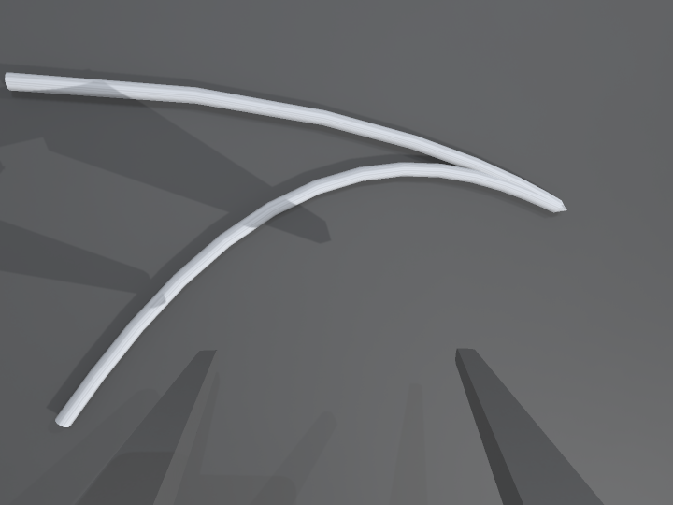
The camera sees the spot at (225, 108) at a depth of 19.5 cm.
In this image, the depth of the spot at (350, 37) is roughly 20.6 cm.
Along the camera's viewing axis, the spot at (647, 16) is 24.3 cm out.
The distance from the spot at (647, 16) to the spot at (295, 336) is 25.0 cm.
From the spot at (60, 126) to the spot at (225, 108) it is 6.5 cm.
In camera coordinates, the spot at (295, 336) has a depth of 21.0 cm.
